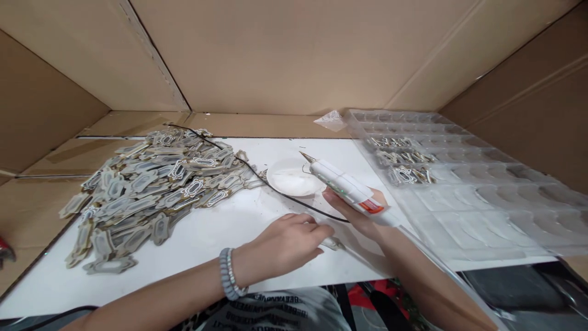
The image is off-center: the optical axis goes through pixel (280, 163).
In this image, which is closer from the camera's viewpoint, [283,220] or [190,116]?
[283,220]

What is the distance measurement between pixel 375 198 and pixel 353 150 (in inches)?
11.51

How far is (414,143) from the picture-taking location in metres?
0.420

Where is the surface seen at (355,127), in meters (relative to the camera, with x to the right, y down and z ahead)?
(0.245, -0.157, 0.471)

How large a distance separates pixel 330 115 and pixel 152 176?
538mm

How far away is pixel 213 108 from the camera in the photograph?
501 mm

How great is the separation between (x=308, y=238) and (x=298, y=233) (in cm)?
1.4

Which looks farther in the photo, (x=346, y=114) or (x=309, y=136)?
(x=346, y=114)

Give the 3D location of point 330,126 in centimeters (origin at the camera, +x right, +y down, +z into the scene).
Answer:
(17.2, -17.6, 50.2)

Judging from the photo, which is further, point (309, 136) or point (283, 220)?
point (309, 136)

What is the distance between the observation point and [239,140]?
1.385 ft

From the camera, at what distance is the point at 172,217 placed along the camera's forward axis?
0.249 metres

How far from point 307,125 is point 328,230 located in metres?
0.423

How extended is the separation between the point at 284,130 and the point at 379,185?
0.333 metres

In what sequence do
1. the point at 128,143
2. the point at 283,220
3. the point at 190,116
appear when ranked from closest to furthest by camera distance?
the point at 283,220 → the point at 128,143 → the point at 190,116

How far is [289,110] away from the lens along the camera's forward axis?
54.1 cm

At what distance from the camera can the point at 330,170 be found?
161 mm

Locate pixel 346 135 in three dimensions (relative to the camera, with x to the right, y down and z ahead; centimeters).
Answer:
(21.6, -12.3, 47.2)

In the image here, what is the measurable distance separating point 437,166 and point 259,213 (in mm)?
473

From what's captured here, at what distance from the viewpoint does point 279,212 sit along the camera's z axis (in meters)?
0.278

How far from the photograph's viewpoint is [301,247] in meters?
0.180

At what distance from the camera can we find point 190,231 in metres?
0.242

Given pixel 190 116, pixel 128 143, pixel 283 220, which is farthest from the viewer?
pixel 190 116
